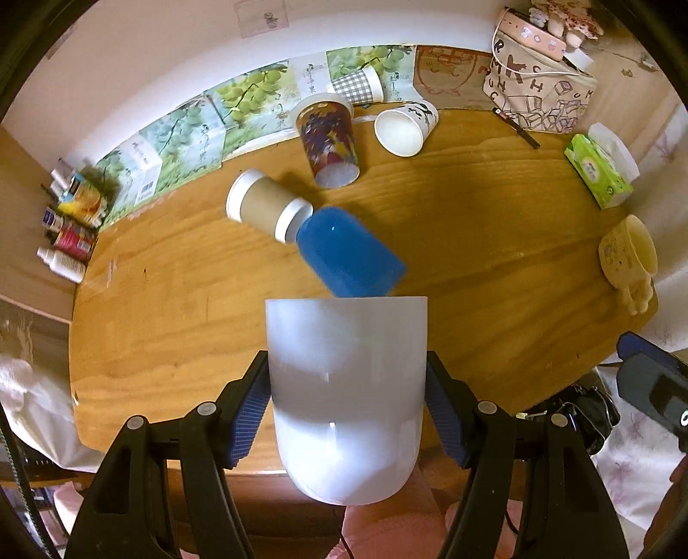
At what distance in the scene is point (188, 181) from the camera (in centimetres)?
37.0

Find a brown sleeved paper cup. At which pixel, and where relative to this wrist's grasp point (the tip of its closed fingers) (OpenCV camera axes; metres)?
(269, 206), offset (-0.079, -0.121, 0.133)

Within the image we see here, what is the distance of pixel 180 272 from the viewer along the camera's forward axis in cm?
31.6

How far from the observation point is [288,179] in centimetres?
34.1

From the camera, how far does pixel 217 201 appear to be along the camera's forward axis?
1.135 ft

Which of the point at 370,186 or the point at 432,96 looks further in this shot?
the point at 432,96

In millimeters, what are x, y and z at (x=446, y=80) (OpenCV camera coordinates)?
(200, -405, 370)

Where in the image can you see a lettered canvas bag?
(538,94)

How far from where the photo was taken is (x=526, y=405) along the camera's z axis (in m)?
0.223

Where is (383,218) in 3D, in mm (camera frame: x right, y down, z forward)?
(47, -82, 307)

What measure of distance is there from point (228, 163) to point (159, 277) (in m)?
0.212

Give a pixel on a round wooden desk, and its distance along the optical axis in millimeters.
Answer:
[473,266], 278 millimeters

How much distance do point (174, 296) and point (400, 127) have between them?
1.230 feet

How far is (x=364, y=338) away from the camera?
84mm

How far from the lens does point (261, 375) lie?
9.7 cm

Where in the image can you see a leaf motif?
[406, 127]

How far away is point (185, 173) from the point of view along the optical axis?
0.378 m

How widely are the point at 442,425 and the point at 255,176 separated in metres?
0.285

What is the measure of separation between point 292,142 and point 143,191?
0.318 metres

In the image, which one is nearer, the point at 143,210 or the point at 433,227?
the point at 433,227

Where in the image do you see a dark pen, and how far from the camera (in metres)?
(516, 127), 0.334 metres

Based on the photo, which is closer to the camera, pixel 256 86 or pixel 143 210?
pixel 256 86

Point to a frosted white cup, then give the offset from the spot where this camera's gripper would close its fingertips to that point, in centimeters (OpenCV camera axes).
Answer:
(346, 387), offset (0.1, -0.1, -4.6)
